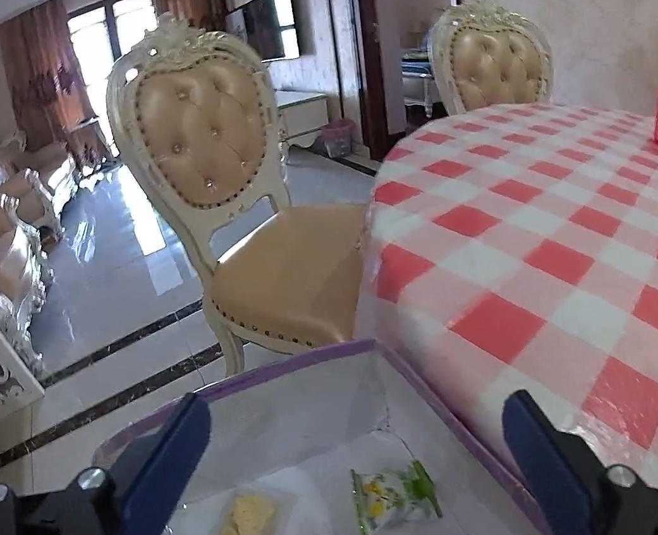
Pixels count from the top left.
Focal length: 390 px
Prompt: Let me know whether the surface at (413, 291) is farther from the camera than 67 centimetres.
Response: No

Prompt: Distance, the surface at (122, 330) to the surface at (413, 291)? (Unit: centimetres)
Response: 170.8 centimetres

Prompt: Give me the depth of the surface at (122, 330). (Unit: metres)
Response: 1.638 metres

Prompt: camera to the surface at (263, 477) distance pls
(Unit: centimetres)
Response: 31.8 centimetres

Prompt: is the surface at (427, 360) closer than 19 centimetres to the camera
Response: No

